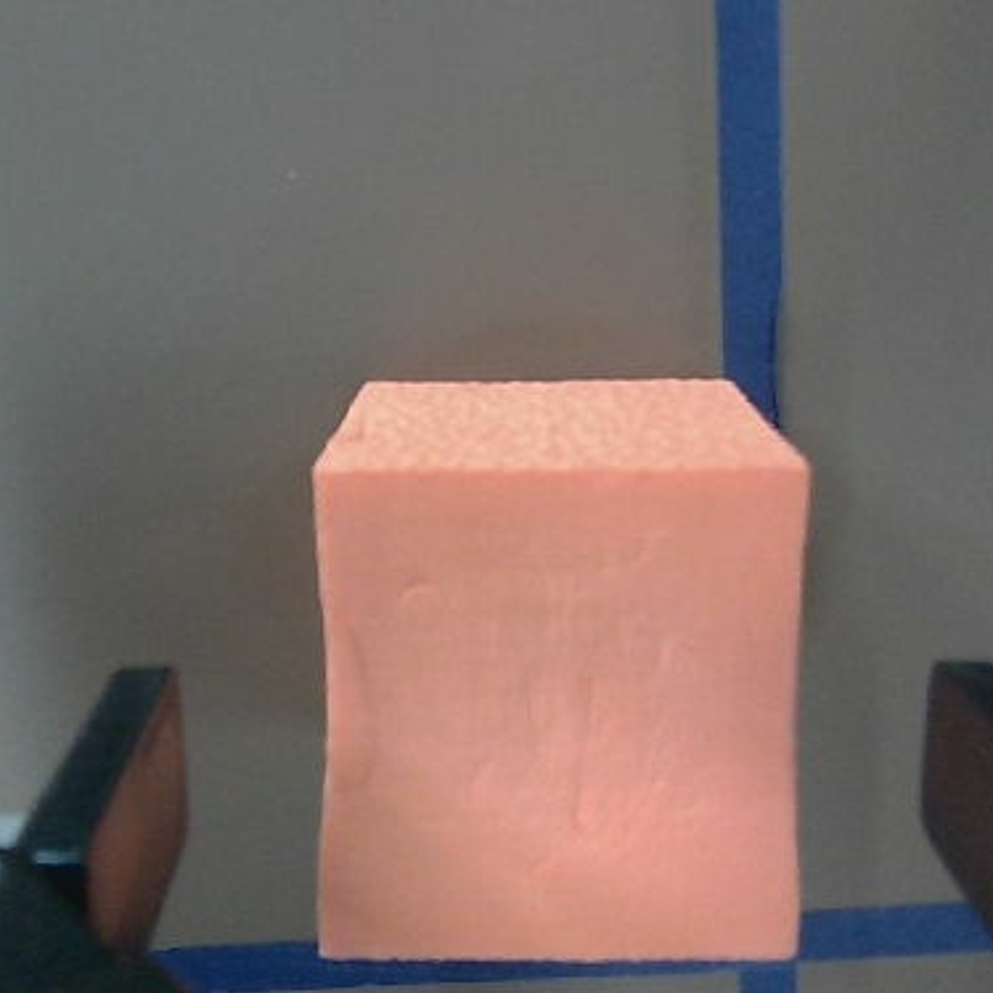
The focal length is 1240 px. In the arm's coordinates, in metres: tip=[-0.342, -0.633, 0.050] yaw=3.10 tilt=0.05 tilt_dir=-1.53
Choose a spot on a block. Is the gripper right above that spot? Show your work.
Block: at (560, 562)
Spot straight below the gripper: (550, 699)
Error right in the image ≈ 0.001 m
Error up in the image ≈ 0.022 m
Image right, in the arm's axes = (cos(yaw), sin(yaw)) = (cos(3.10), sin(3.10)) = (-0.999, 0.042)
Image up, in the arm's axes = (-sin(yaw), cos(yaw)) = (-0.042, -0.999)
Move = error right · image right + error up · image up = 0.001 · (-0.999, 0.042) + 0.022 · (-0.042, -0.999) = (-0.002, -0.022) m
Goal = tip + move = (-0.342, -0.633) + (-0.002, -0.022) = (-0.344, -0.655) m
Length of the move = √((-0.002)² + (-0.022)²) = 0.022 m
Lined up (within 0.02 m)? 0.022 ≥ 0.02, so no
